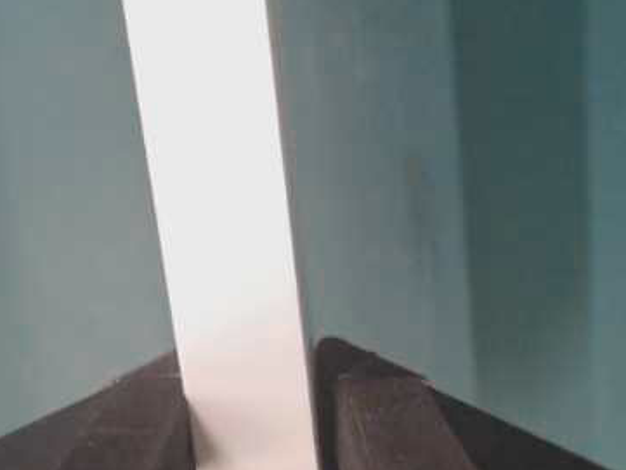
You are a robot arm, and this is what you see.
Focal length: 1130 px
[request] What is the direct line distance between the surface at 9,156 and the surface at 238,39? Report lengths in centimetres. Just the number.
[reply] 19.6
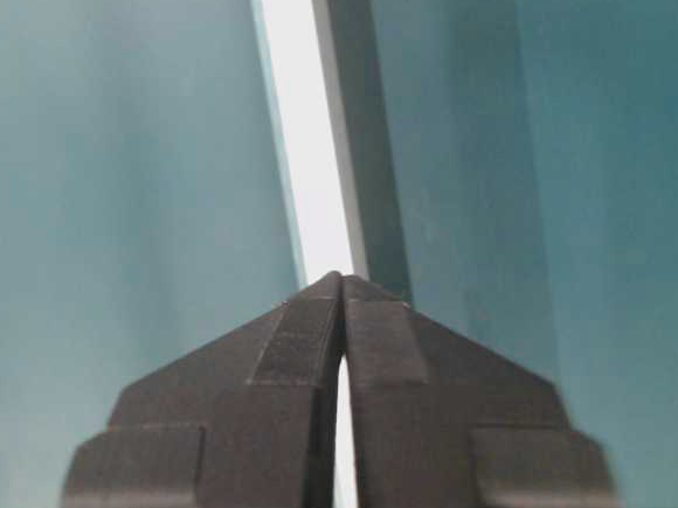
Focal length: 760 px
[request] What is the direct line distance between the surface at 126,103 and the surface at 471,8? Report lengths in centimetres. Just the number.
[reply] 12.6
